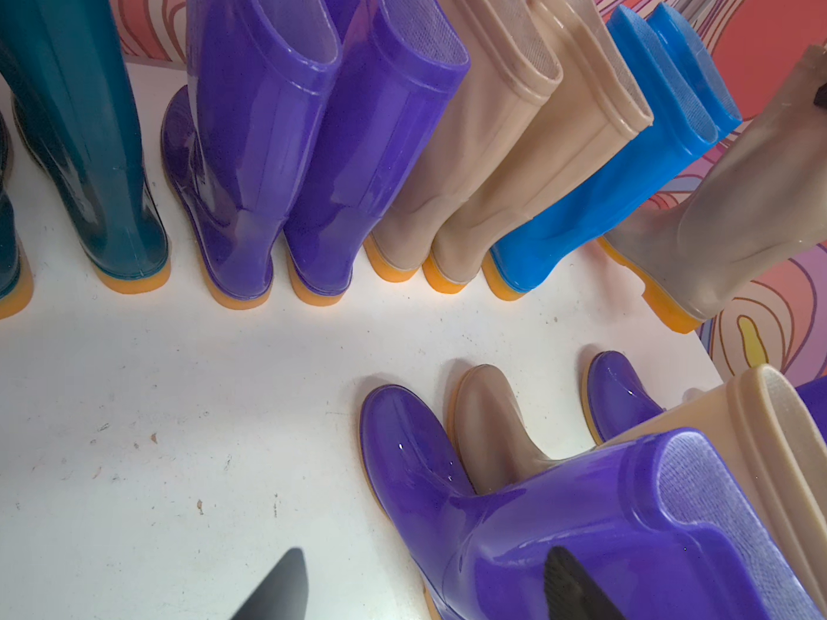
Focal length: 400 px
Right now, the beige boot seen at <512, 79> is 273 mm from the gripper tips.
Right now, the purple boot seen at <264, 47> is 195 mm from the gripper tips.
